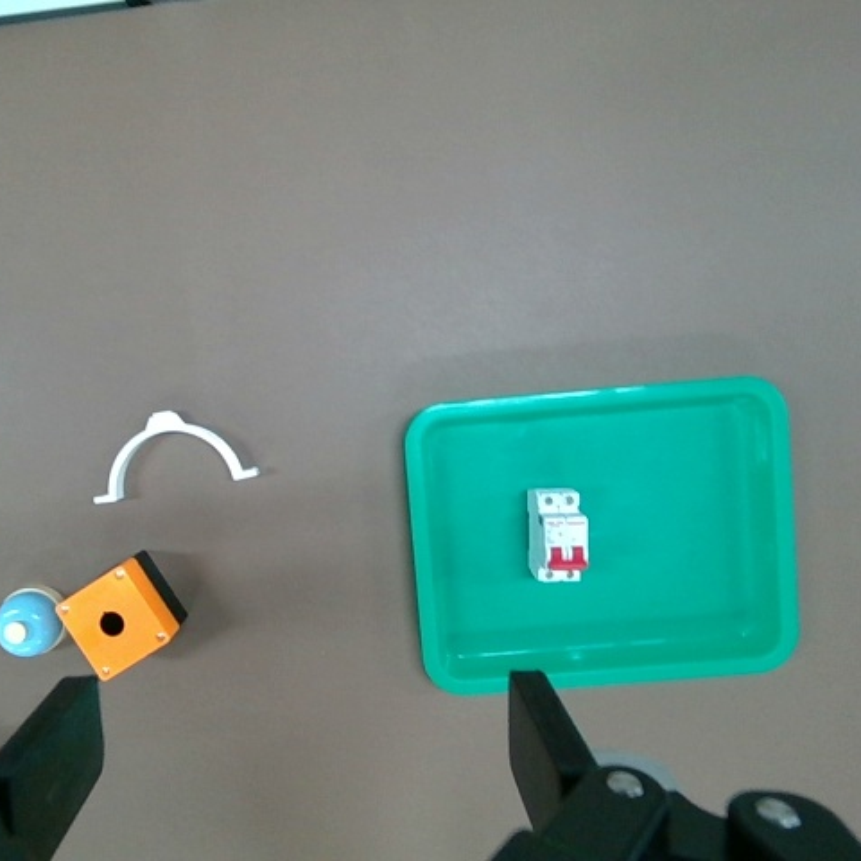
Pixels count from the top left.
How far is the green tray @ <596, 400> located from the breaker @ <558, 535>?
around 13 centimeters
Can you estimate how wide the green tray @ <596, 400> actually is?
around 34 centimeters
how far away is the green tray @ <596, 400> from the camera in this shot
around 61 centimeters
